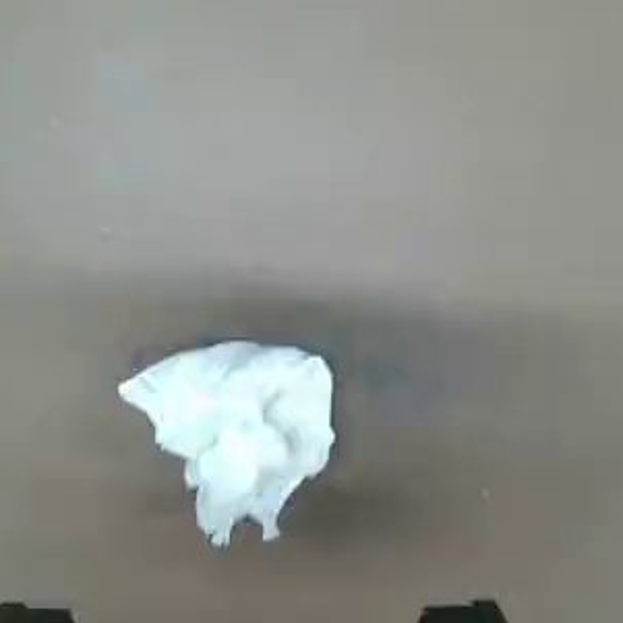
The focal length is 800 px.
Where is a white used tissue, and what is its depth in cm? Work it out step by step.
Position in the image: (243, 410)
Opposite edges: (184, 469), (331, 380)
Apparent size = √((331 − 184)² + (469 − 380)²) = 172 px
Actual size ≈ 6.7 cm
Depth = focal length × actual size ÷ apparent size = 800 × 6.7 ÷ 172 = 31.2 cm
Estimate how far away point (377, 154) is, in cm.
32.4
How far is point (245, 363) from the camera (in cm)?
31.1
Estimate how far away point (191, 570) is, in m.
0.351
